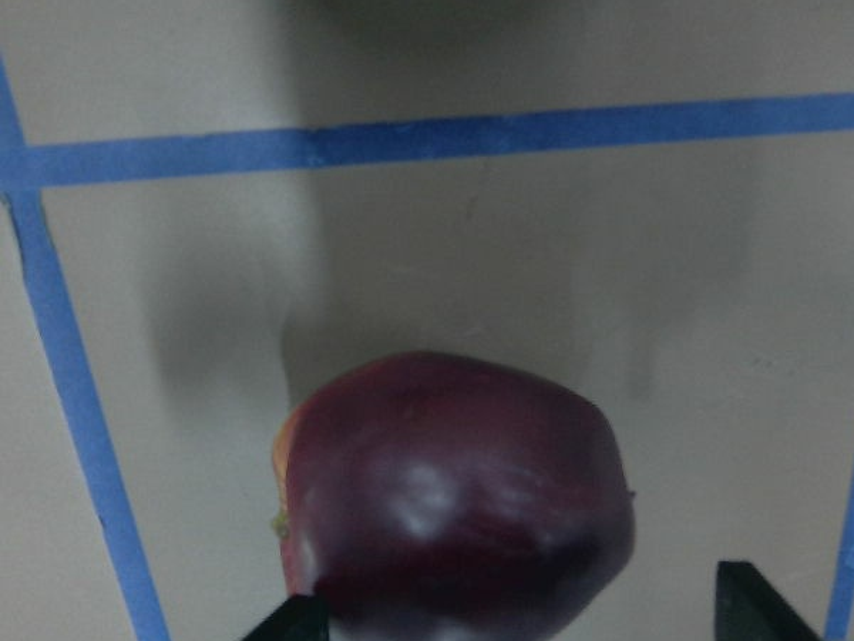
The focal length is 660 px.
How much should the hand move in the plane perpendicular to the gripper's axis to point right at the maroon apple at [457, 516]? Answer: 1.3 centimeters to the left, 2.4 centimeters up
